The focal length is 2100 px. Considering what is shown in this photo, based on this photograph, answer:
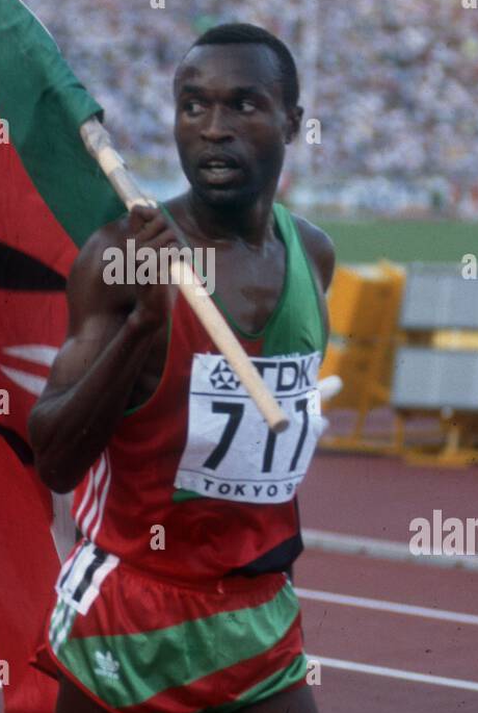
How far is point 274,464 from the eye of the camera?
393 centimetres

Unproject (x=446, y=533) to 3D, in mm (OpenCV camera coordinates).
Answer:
(1165, 993, 11871)

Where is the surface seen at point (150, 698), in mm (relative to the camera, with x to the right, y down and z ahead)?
(-162, 623, 3829)

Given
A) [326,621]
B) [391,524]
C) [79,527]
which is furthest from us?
[391,524]

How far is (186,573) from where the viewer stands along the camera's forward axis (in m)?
3.89

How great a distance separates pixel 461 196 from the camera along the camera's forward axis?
176ft

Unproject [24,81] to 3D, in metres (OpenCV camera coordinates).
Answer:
(-0.46, -0.59, 4.51)

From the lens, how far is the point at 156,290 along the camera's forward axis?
142 inches

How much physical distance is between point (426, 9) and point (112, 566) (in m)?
53.7

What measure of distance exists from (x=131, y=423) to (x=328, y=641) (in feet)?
17.3

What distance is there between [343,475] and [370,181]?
39554 millimetres

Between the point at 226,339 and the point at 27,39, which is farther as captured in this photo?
the point at 27,39

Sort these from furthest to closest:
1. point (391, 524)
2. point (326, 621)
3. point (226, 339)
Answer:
point (391, 524), point (326, 621), point (226, 339)

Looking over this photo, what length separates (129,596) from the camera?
3887 mm

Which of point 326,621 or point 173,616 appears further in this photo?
point 326,621

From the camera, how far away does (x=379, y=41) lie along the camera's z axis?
55.4 m

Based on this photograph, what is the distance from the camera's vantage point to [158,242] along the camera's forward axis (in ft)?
11.7

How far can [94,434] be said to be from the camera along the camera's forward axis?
369 centimetres

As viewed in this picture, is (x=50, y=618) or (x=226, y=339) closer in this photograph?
(x=226, y=339)

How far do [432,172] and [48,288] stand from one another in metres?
50.8

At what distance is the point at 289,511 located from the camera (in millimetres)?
4029

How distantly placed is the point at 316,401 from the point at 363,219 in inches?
1853

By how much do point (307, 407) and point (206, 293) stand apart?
0.53 meters
